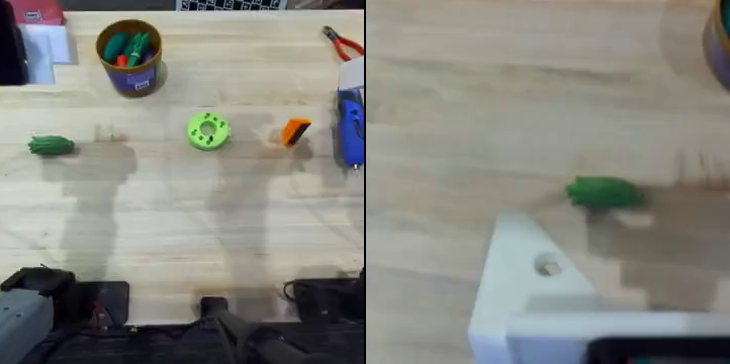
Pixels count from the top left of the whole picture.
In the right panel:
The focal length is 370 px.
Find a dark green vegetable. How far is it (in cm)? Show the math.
Position in the image: (600, 191)
Opposite edges: (565, 193), (644, 193)
Size in pixels = 644 - 565 = 79 px
Actual size ≈ 9.9 cm
Depth = focal length · actual size / size in pixels = 370 · 9.9 / 79 = 46.4 cm
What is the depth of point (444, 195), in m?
0.498
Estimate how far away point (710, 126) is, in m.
0.479
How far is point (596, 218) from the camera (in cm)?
46.9
